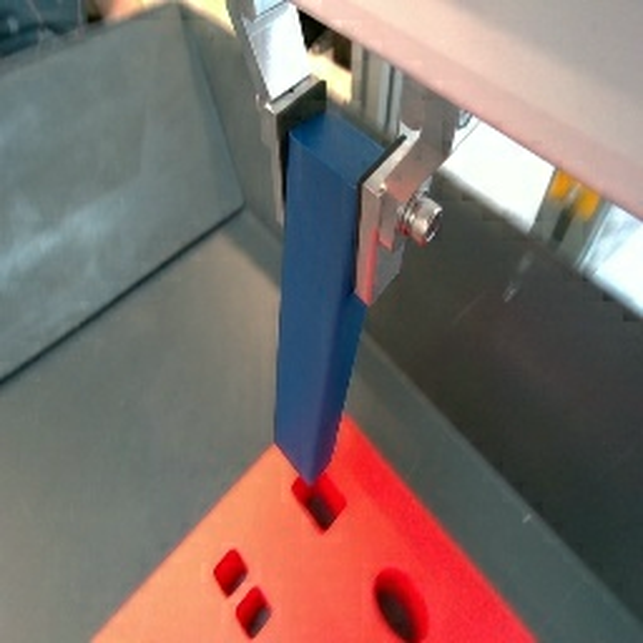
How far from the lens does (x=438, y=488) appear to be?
13.15 inches

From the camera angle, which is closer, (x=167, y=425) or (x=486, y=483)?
(x=486, y=483)

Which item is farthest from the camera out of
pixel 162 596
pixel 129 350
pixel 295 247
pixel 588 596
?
pixel 129 350

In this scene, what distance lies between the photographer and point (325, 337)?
155mm

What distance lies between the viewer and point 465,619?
244 millimetres

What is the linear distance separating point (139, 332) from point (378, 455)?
0.274m

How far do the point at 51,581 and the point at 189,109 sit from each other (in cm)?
39.5

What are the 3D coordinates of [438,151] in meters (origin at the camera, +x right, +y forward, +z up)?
(0.033, 0.105, 0.034)

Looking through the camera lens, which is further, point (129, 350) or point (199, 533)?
point (129, 350)

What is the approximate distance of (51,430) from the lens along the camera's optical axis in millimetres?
366

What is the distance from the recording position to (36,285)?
16.01 inches

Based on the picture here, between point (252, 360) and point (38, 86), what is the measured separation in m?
0.317

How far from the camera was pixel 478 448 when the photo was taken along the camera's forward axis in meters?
0.346

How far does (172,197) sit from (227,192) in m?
0.068

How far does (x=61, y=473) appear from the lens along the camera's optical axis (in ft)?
1.136

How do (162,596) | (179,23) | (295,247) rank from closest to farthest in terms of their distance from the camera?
(295,247) → (162,596) → (179,23)

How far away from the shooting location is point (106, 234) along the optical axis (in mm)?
438

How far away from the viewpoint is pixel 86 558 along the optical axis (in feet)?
1.023

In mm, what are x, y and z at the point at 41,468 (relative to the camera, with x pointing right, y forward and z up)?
(-245, 349, -99)

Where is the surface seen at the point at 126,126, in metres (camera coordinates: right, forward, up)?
(-0.217, 0.451, 0.169)

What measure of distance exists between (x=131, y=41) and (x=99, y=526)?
397mm

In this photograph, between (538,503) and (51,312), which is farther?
(51,312)

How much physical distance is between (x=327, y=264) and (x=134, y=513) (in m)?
0.282
